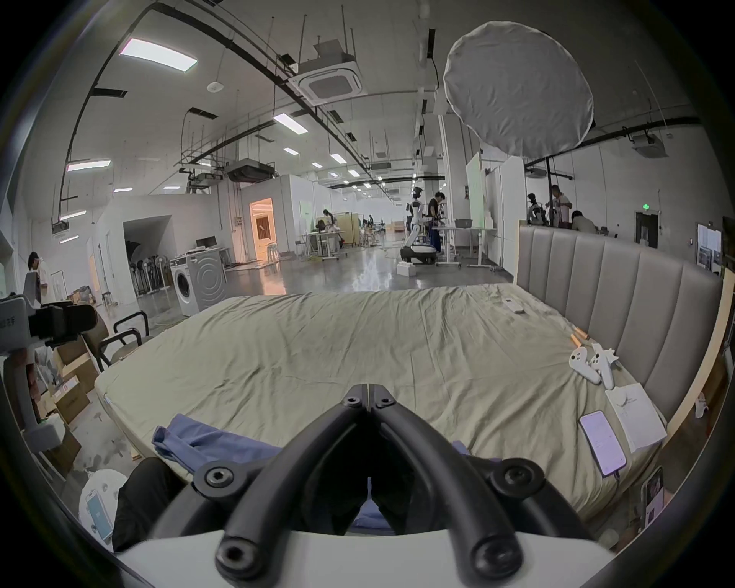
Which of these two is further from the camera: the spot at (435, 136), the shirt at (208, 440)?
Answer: the spot at (435, 136)
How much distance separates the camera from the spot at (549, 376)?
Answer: 16.1 inches
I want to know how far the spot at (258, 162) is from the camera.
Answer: 226.7 inches
